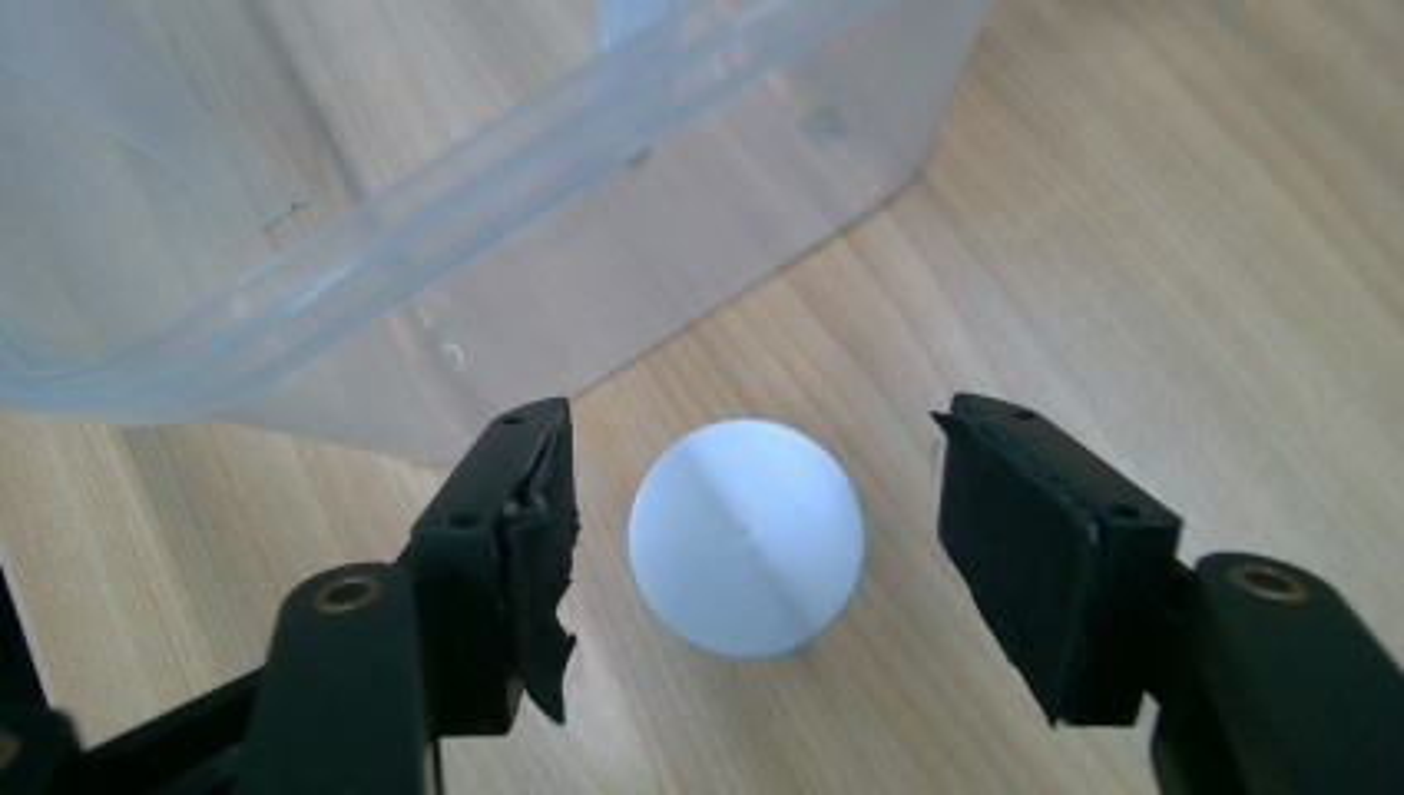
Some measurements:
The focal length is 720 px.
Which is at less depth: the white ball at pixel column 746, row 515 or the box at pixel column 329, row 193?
the white ball

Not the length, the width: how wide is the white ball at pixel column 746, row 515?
0.039 m

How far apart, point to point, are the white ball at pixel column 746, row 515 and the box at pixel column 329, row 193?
0.161 m

